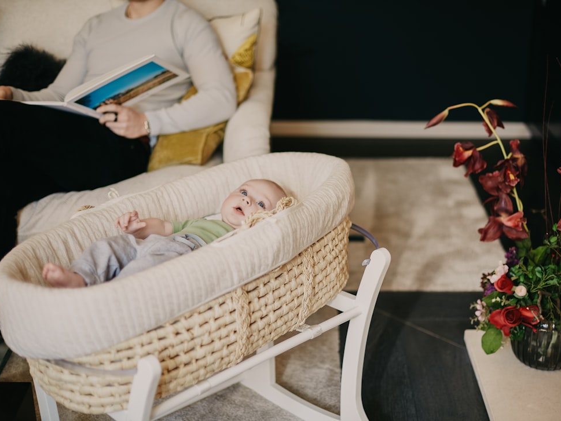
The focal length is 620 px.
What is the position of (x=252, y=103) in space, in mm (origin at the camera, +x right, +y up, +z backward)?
(-85, 327, -1903)

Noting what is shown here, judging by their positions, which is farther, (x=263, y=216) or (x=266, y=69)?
(x=266, y=69)

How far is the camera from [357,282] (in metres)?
1.98

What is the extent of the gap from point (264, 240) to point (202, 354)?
0.21 meters

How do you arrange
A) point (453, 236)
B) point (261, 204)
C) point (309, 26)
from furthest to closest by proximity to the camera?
point (309, 26), point (453, 236), point (261, 204)

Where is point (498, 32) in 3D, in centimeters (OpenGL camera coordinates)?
(103, 84, -293)

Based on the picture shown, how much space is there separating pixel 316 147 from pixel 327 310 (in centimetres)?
130

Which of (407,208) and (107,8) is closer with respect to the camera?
(107,8)

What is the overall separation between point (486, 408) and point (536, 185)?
4.34 feet

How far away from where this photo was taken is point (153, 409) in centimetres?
100

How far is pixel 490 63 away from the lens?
9.79 feet

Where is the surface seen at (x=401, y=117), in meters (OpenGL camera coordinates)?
(0.60, 0.46, -3.10)

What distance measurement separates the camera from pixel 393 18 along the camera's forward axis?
2923 mm

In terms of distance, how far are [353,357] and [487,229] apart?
0.39 m

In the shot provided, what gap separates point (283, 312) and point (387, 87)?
6.98 feet

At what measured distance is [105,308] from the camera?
2.93 ft

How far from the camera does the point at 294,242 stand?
1093 millimetres

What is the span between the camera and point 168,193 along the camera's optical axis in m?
1.34

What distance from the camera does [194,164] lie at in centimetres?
174

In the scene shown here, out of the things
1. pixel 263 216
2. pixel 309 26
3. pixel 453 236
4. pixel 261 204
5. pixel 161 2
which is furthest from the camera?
pixel 309 26

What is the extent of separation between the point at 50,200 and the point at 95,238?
1.57 ft

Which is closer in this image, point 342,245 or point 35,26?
point 342,245

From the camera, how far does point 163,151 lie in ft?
5.80
